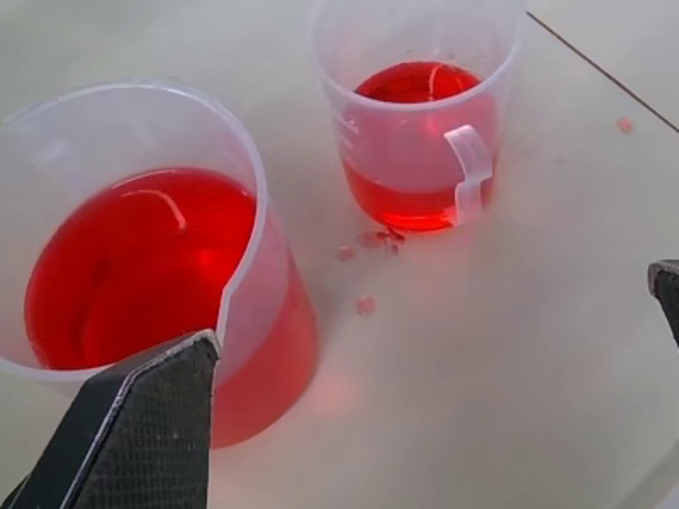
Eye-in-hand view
### What's the depth of point (308, 404) in this frame? Answer in centimeters. Tell me briefly.
Point (308, 404) sits about 25.4 centimeters away.

### How far back from the lens is point (177, 445)? Answer in centimeters. Tell me briefly.
It's about 8.5 centimeters away.

### I want the one farther from the camera, point (547, 44) or point (433, 146). Tell me briefly.
Point (547, 44) is further away.

### Kindly provide the distance between point (547, 44) and point (308, 404). Answer in centimeters. Tell me briefly.
Straight line: 21.0 centimeters.

### At what distance from the camera does point (221, 44) appear? Answer in centimeters. Tell me briefly.
Close to 35.5 centimeters.

### How far would I have to move to get from point (177, 445) to point (14, 228) in a straight line? Answer in centimeters. Tell me briefly.
It comes to 15.4 centimeters.

### Let me know the depth of point (347, 257). Answer in centimeters. Tell me briefly.
28.0 centimeters.

